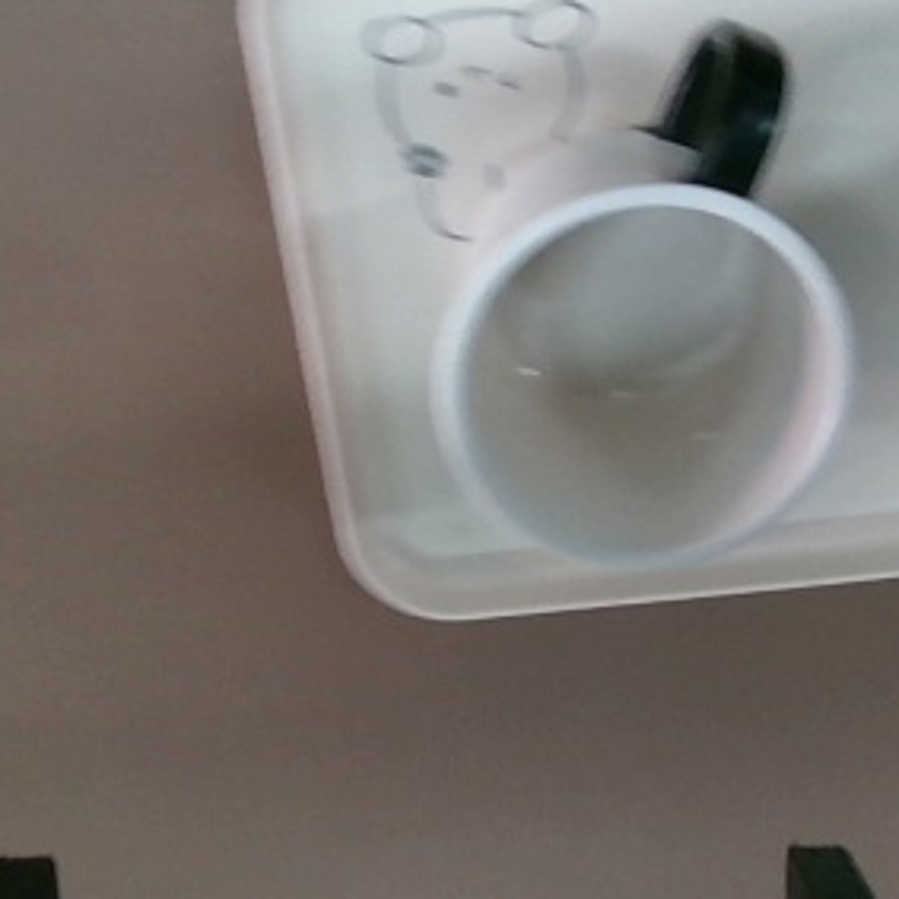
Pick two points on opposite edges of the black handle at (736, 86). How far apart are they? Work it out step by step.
Real size ≈ 3.6 cm
Opposite edges: (692, 178), (761, 35)
Apparent size = √((761 − 692)² + (178 − 35)²) = 159 px
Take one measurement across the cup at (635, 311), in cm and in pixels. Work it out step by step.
Real size ≈ 8.9 cm
Opposite edges: (432, 364), (823, 263)
Apparent size = √((823 − 432)² + (364 − 263)²) = 404 px
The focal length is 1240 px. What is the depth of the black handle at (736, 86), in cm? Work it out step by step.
Depth = focal length × real size ÷ apparent size = 1240 × 3.6 ÷ 159 = 28.1 cm
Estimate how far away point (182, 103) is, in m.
0.338
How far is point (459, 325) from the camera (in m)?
0.274
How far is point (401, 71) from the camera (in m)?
0.335
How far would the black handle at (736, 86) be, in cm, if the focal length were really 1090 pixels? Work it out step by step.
Depth = focal length × real size ÷ apparent size = 1090 × 3.6 ÷ 159 = 24.7 cm
